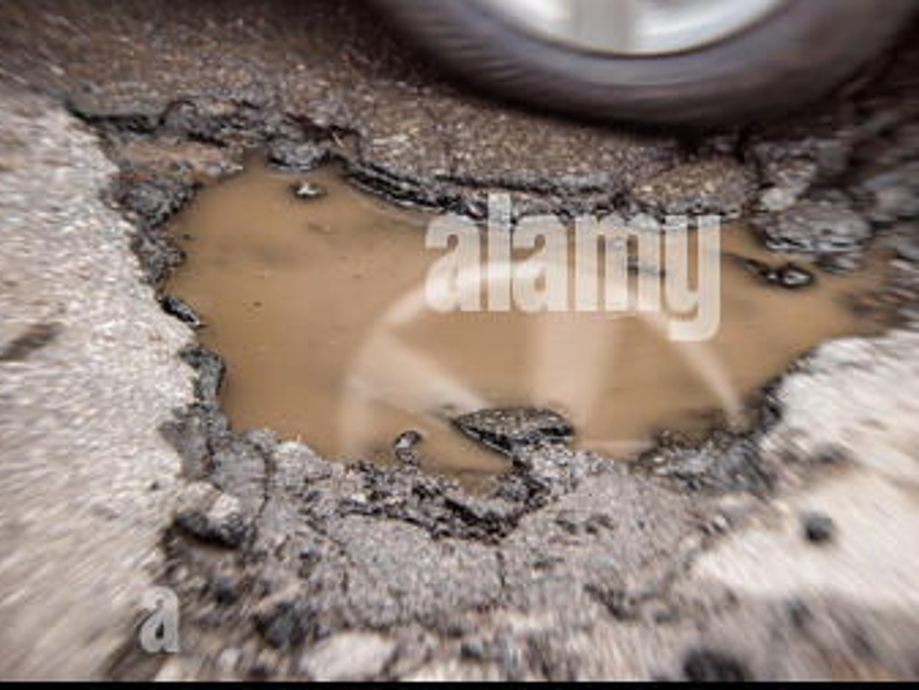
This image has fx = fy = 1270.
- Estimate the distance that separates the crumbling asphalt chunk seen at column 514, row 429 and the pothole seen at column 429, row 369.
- Straight line: 95 millimeters.
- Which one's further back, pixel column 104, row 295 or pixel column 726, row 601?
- pixel column 104, row 295
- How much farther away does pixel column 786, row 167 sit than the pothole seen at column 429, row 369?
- Pixel column 786, row 167 sits 214 millimeters further back.
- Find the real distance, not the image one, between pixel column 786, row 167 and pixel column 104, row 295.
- Close to 635 millimeters.
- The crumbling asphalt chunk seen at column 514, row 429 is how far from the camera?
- Maybe 981 millimeters.
